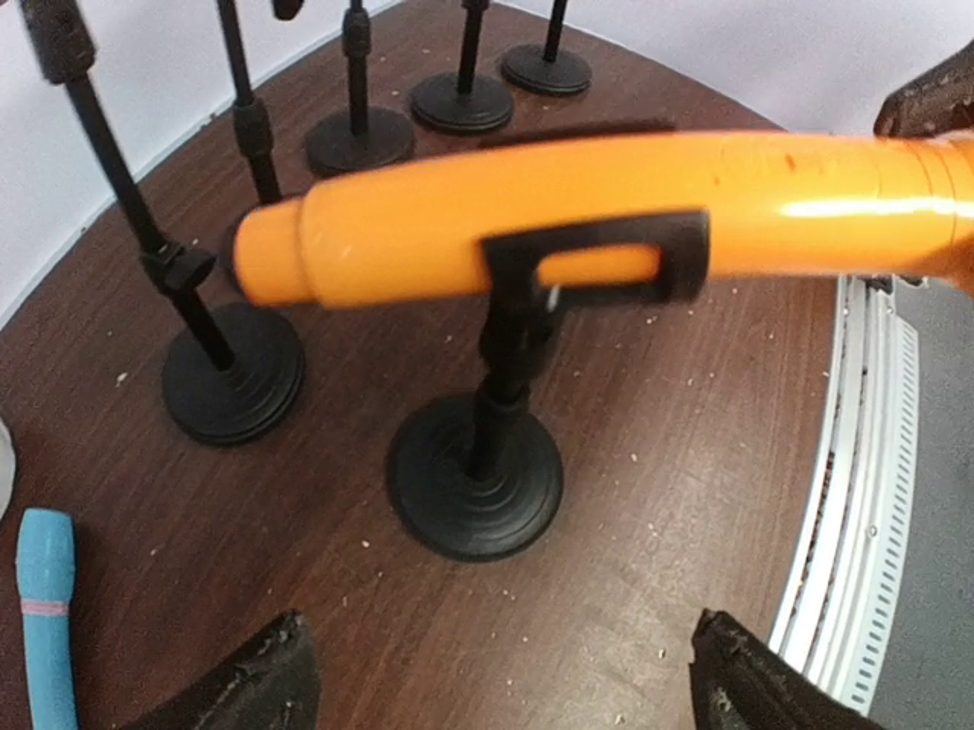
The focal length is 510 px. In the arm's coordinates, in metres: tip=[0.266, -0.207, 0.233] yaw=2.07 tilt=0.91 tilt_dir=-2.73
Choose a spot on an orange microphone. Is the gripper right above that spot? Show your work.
Orange microphone: at (779, 204)
Spot straight below the gripper: (462, 632)
Offset right in the picture ≈ 0.047 m
Offset up in the picture ≈ 0.074 m
Picture right, in the arm's axes = (cos(yaw), sin(yaw)) = (cos(2.07), sin(2.07)) = (-0.479, 0.878)
Picture up, in the arm's axes = (-sin(yaw), cos(yaw)) = (-0.878, -0.479)
Move = offset right × picture right + offset up × picture up = 0.047 × (-0.479, 0.878) + 0.074 × (-0.878, -0.479) = (-0.087, 0.006) m
Target = tip + move = (0.266, -0.207) + (-0.087, 0.006) = (0.179, -0.201) m
Distance to move = √((-0.087)² + 0.006²) = 0.087 m
Lined up (within 0.02 m)? 0.087 ≥ 0.02, so no
